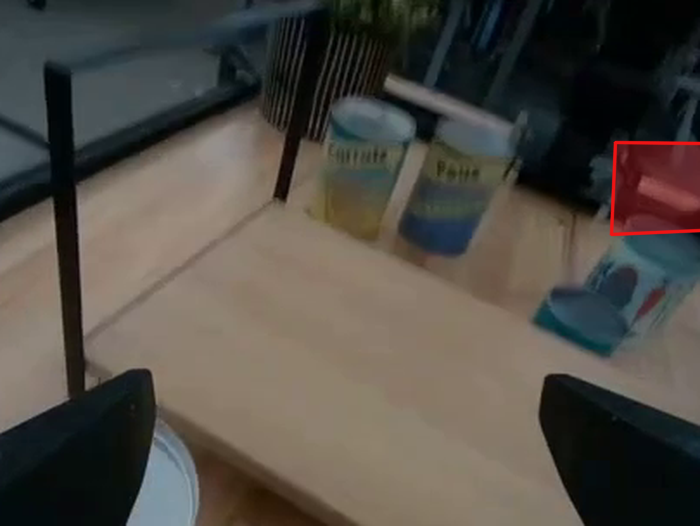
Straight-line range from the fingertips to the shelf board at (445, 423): 19.6 cm.
